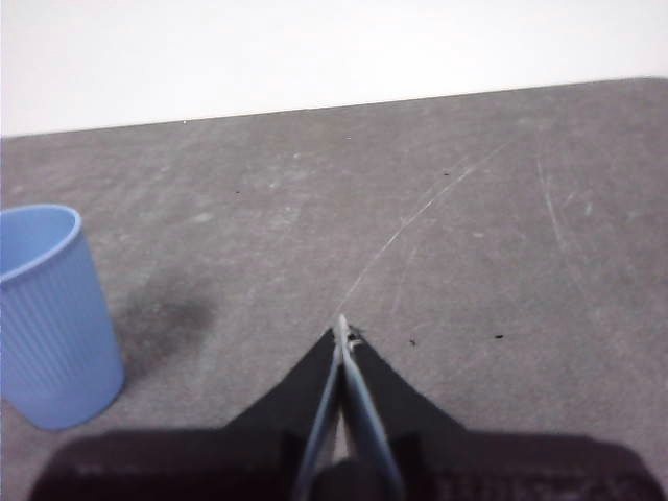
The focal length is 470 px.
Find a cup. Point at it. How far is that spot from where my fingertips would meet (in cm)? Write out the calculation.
Where the fingertips would meet: at (342, 339), depth ≈ 13.4 cm
Cup: at (61, 364), depth ≈ 24.5 cm
Forward = object depth - fingertip depth = 24.5 - 13.4 = 11.1 cm
Right of the fingertips ≈ -14.6 cm
Down from the fingertips ≈ 3.4 cm
Total distance = sqrt(forward^2 + right^2 + down^2) = sqrt(11.1^2 + (-14.6)^2 + 3.4^2) = 18.7 cm
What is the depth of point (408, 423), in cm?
8.1
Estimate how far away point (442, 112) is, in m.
0.651
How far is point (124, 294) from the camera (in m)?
0.366
